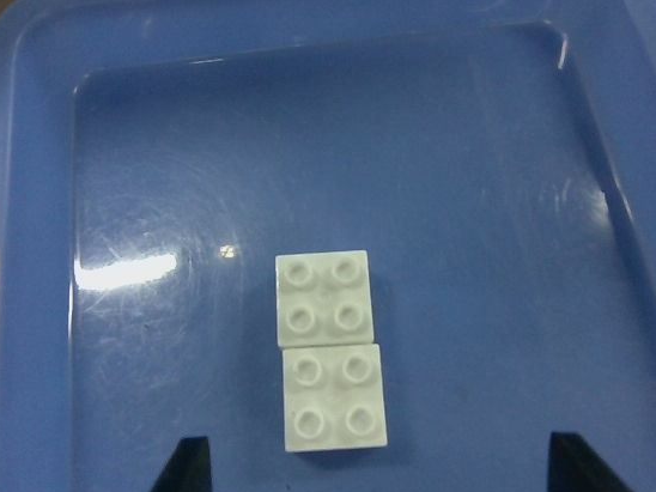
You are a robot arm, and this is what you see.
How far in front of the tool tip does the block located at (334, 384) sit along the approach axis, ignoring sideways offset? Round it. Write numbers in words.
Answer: one inch
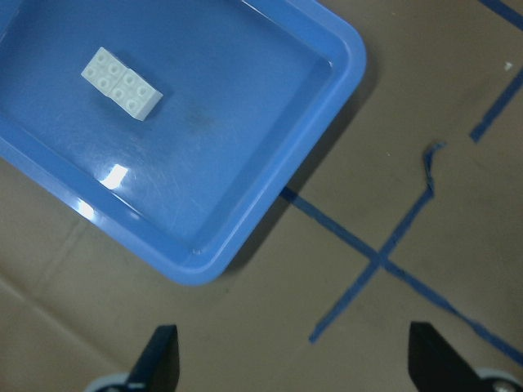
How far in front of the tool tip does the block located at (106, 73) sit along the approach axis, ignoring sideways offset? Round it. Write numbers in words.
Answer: eight inches
